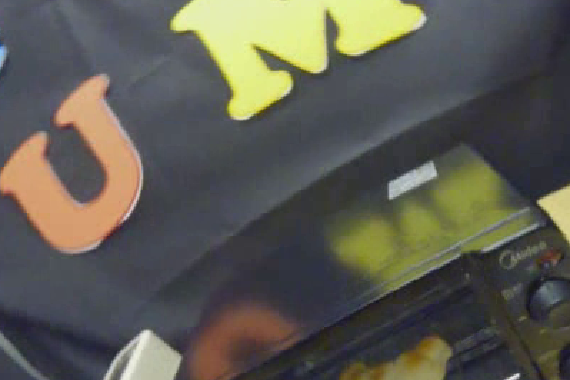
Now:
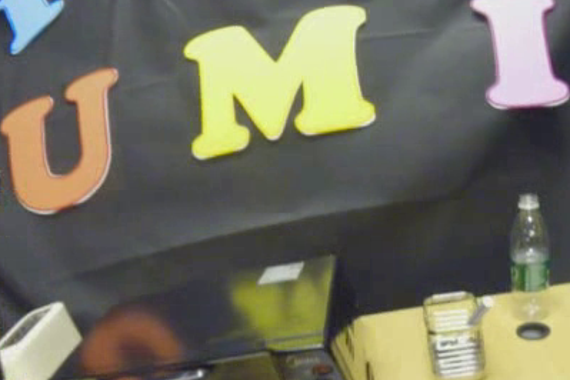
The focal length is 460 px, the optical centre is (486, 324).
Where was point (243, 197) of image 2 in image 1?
[308, 144]
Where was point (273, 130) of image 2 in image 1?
[315, 63]
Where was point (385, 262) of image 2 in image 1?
[503, 151]
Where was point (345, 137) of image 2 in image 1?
[399, 47]
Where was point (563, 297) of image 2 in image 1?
out of view
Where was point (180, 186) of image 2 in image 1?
[230, 160]
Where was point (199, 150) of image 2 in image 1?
[238, 112]
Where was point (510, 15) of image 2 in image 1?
out of view
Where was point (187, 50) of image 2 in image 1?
[177, 24]
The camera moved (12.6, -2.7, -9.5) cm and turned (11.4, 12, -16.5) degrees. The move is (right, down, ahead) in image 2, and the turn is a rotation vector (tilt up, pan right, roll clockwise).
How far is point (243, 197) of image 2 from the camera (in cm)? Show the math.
Match in image 1: (308, 144)
Lens distortion: too large to triangulate
Estimated depth: about 75.9 cm
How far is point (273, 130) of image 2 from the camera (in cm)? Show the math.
Match in image 1: (315, 63)
Lens distortion: too large to triangulate
Estimated depth: about 72.4 cm
